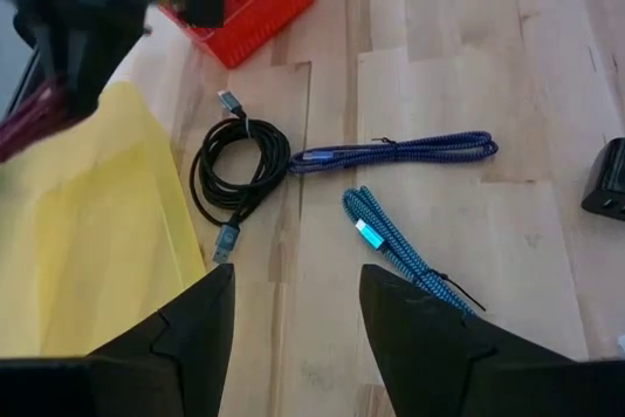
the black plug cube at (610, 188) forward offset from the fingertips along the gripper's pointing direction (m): 0.11
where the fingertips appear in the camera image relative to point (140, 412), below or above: above
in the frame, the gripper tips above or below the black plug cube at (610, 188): below
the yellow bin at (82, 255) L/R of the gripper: left
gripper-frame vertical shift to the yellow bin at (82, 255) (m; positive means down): 0.11
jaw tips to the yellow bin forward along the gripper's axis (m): 0.23
